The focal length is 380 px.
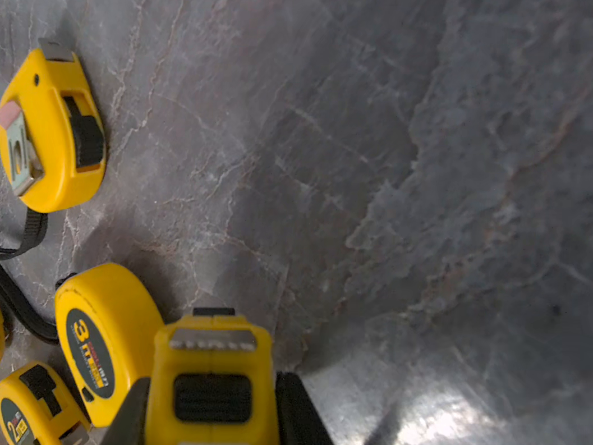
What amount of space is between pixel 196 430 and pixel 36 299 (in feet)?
0.622

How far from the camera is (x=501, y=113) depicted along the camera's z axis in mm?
89

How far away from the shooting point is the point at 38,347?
0.212 metres

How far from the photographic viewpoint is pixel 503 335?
10.0 cm

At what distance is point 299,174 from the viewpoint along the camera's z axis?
0.364ft

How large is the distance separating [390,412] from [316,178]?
6.4 centimetres

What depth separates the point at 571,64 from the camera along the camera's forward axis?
3.25 inches

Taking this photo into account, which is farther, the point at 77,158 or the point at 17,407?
the point at 17,407

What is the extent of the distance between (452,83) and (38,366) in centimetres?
22.9

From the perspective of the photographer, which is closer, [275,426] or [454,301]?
[275,426]

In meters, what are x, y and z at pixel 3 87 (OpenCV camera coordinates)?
(-0.156, -0.067, 0.168)

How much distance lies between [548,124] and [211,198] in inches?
3.49

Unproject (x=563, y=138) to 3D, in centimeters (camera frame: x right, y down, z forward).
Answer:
(5.0, -1.6, 8.6)

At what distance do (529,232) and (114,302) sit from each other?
0.122 meters

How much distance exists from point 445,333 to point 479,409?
18 millimetres

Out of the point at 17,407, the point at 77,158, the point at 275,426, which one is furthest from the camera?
the point at 17,407

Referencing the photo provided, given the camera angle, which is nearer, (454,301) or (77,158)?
(454,301)

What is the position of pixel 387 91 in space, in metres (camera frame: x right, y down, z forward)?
(0.021, -0.030, 0.096)

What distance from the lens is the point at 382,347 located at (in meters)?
0.114

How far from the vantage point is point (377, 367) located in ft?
0.380

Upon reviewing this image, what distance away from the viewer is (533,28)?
83 millimetres

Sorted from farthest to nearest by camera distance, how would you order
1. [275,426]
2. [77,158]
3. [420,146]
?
[77,158] → [420,146] → [275,426]

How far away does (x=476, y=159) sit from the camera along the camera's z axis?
93 millimetres
